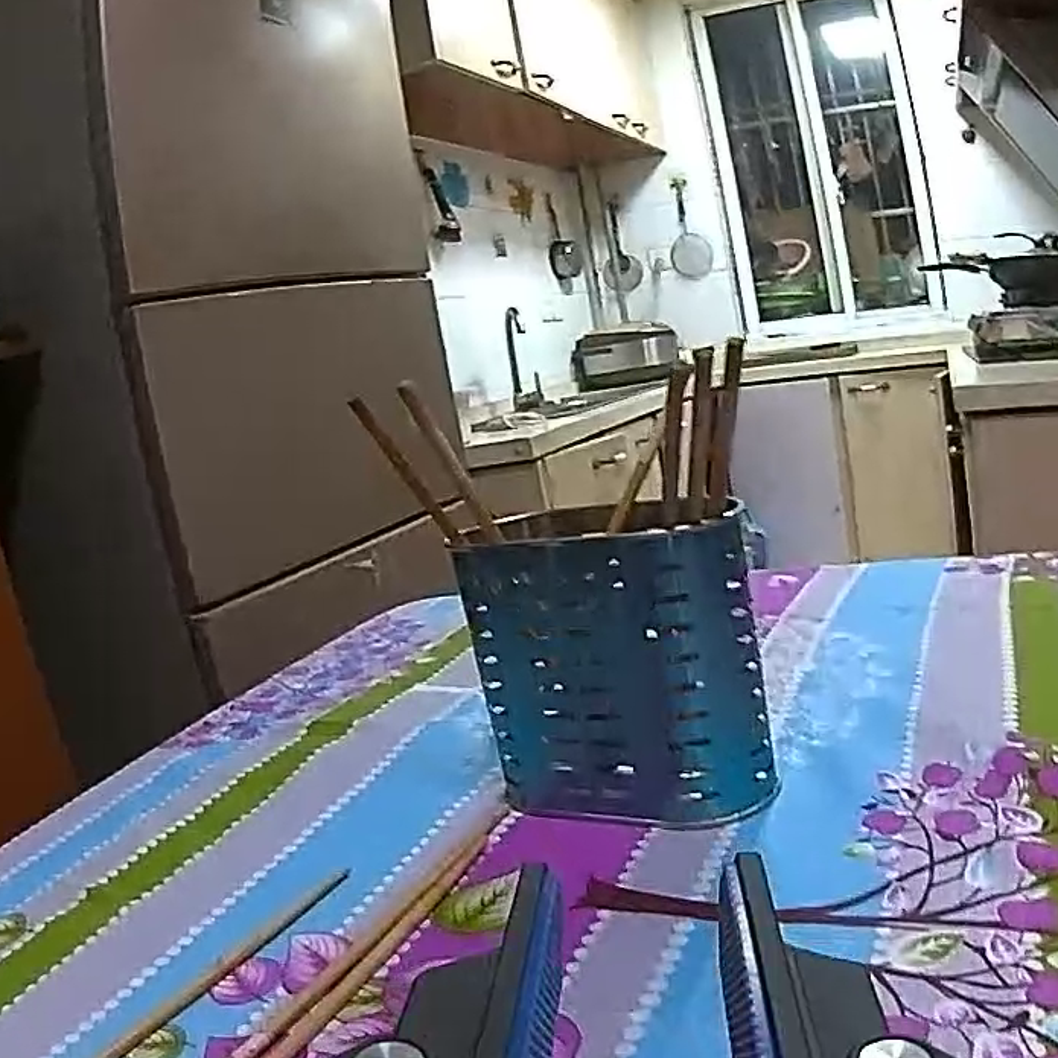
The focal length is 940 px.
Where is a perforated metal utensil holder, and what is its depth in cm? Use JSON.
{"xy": [618, 650], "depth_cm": 41.4}
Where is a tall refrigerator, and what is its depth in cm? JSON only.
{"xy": [152, 107], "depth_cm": 81.7}
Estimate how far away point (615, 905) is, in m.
0.38
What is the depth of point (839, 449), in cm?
296.7
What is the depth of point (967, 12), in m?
1.70
